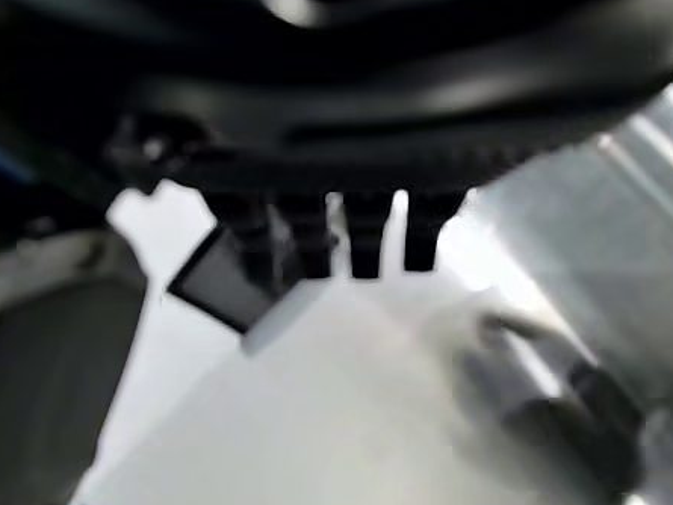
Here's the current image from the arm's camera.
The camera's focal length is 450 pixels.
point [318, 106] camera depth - 6 centimeters
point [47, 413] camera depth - 7 centimeters
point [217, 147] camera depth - 7 centimeters
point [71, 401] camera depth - 8 centimeters
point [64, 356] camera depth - 7 centimeters
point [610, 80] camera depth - 6 centimeters
